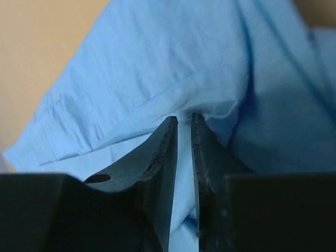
The gripper's remaining advance to be level with the shirt at (180,13) is 24 millimeters.
